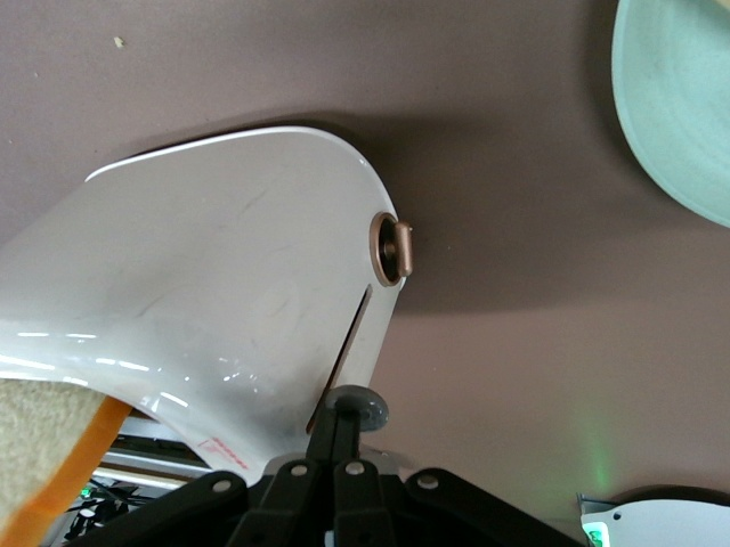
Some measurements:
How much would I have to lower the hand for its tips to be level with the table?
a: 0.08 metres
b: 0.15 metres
b
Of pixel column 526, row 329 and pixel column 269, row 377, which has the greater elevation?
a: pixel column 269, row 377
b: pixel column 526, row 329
a
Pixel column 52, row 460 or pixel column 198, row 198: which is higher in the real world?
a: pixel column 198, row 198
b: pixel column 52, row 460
b
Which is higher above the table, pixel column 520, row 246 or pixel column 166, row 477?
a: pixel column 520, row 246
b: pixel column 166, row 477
b
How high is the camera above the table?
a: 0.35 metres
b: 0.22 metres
b
